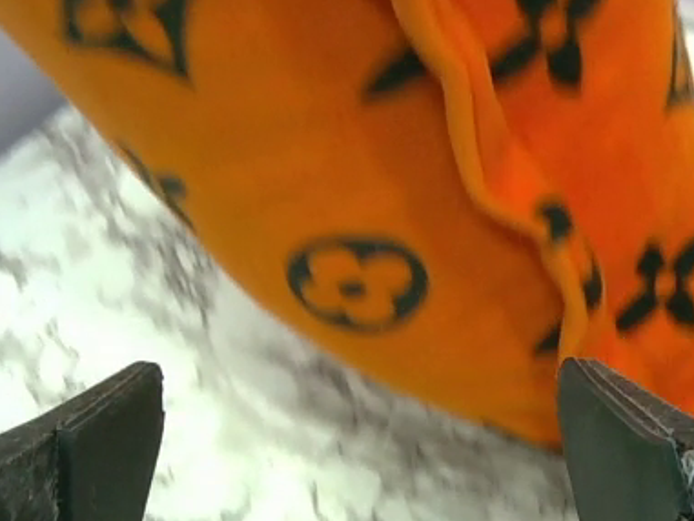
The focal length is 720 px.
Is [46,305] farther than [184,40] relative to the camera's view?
Yes

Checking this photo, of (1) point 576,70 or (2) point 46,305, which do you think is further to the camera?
(2) point 46,305

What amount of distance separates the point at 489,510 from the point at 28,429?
0.311 metres

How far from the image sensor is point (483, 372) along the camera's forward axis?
0.886ft

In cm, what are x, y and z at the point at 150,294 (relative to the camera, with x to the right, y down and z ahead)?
(-14.9, 2.6, 55.5)

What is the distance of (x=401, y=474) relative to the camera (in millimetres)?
402

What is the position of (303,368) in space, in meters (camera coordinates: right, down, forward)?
(-0.028, 0.071, 0.468)

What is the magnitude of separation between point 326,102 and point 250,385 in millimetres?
306

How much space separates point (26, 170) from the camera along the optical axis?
717mm

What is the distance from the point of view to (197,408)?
473 millimetres

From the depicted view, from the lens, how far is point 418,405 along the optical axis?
1.400 ft

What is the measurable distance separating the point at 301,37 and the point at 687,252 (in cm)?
16.2

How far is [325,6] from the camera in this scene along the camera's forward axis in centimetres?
18.2

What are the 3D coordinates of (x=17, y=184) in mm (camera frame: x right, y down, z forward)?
(-313, -72, 705)

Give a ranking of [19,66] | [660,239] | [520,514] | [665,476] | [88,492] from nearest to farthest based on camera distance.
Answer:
[665,476], [88,492], [660,239], [520,514], [19,66]

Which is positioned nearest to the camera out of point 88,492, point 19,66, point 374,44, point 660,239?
point 88,492

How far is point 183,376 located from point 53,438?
0.402 metres

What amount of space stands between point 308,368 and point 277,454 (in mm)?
60

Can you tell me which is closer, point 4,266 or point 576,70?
point 576,70

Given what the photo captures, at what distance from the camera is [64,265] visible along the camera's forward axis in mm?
605

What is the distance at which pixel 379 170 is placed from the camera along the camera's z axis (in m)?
0.212

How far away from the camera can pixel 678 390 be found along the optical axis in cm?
28.5

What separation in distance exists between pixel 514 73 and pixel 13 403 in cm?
46.1
